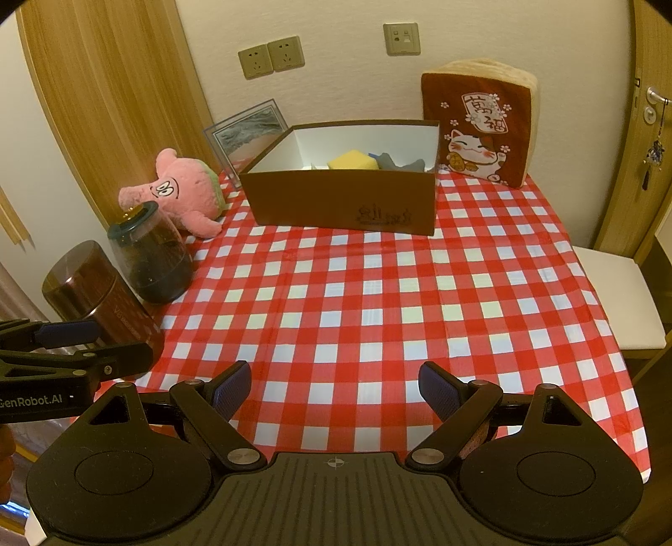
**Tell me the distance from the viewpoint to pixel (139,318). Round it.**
39 cm or so.

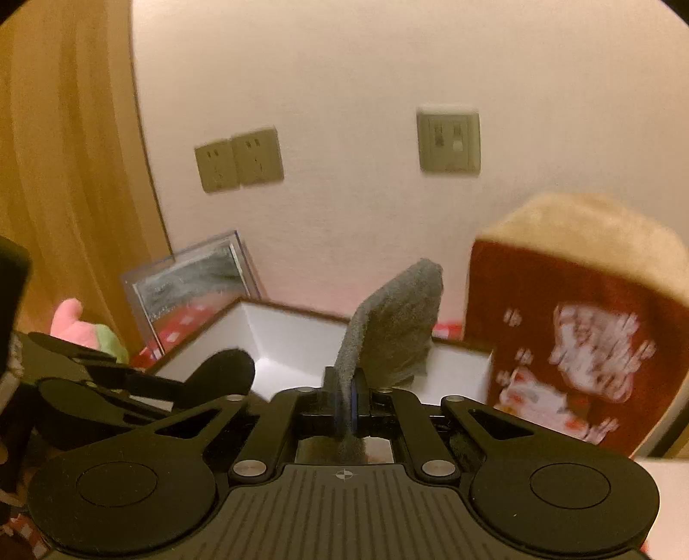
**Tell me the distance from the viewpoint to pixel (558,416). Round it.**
25 cm or so.

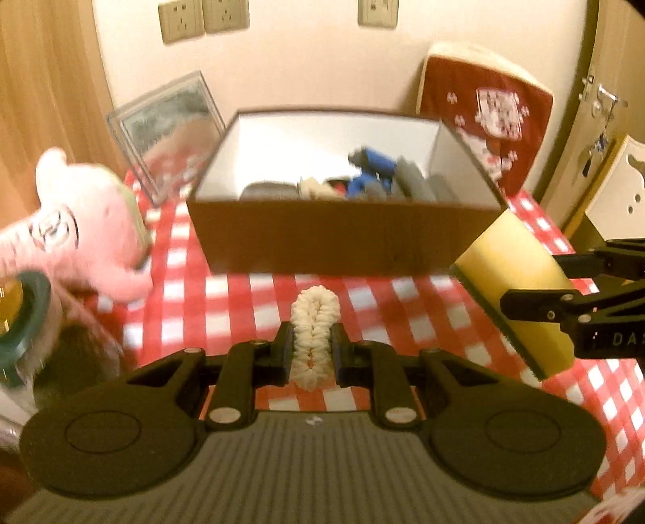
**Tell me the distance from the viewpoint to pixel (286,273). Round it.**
36 cm or so.

